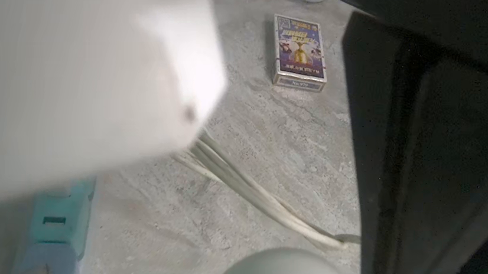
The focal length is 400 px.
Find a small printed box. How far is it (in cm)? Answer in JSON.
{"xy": [300, 63], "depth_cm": 44.8}
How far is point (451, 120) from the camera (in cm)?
7.1
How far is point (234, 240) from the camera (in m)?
0.350
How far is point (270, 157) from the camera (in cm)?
40.0
